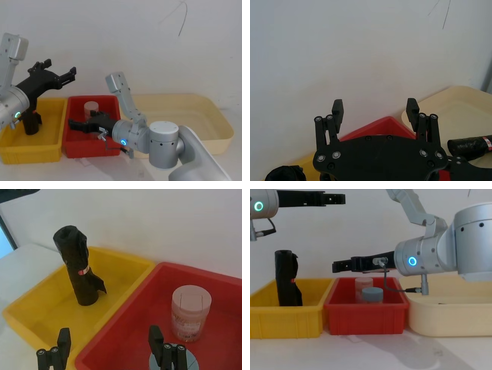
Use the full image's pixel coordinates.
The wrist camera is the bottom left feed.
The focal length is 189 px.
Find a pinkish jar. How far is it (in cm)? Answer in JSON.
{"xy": [190, 312], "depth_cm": 24.2}
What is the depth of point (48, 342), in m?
0.35
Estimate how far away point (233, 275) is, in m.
0.28
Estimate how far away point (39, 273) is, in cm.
53.0
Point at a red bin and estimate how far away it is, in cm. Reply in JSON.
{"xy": [111, 341], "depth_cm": 27.3}
